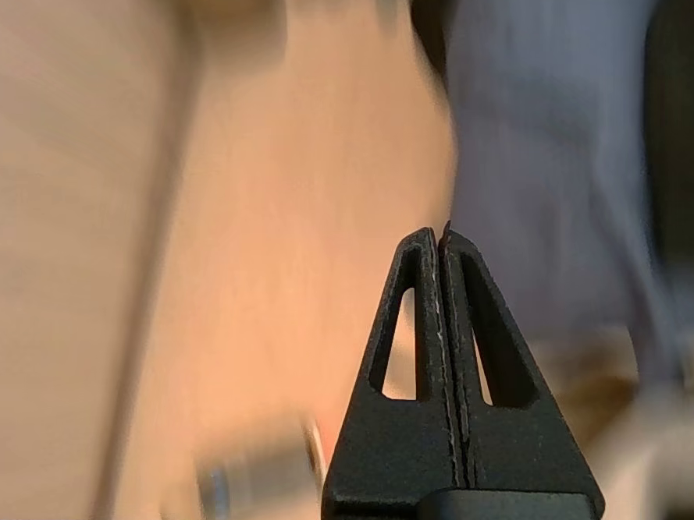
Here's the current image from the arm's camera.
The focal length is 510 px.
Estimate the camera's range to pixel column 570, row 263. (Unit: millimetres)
Around 355 millimetres.
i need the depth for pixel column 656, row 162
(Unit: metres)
0.318 metres or so.
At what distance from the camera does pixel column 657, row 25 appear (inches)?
Somewhere near 13.0 inches.
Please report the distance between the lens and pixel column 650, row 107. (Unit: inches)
Close to 12.7 inches.
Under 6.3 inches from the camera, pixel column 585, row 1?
no
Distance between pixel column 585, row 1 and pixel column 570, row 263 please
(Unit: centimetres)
That's roughly 19.5 centimetres.
